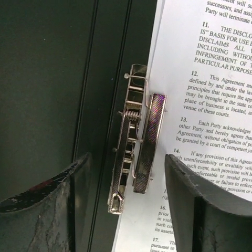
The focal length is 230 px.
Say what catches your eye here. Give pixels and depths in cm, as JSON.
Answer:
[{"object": "metal spring clamp", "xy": [137, 152], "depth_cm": 15.3}]

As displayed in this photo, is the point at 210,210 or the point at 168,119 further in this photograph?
the point at 168,119

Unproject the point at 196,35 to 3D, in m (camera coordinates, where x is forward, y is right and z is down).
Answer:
(0.142, 0.044, -0.057)

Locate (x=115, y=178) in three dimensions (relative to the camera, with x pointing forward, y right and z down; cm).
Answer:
(15.5, -0.7, 3.6)

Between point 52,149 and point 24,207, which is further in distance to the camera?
point 52,149

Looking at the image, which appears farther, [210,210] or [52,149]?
[52,149]

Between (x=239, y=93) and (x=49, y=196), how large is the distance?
13.3cm

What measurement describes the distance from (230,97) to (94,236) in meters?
0.14

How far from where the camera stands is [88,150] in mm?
153

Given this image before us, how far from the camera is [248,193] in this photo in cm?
16.3

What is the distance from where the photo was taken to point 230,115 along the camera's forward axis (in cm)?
15.2

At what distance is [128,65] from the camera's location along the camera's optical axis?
0.470 feet

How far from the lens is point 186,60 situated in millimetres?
144

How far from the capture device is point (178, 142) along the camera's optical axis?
0.15 meters

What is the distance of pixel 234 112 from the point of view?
15.1 cm

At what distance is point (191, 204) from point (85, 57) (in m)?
0.10

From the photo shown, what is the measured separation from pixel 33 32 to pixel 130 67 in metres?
0.06

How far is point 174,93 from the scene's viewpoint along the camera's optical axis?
147mm
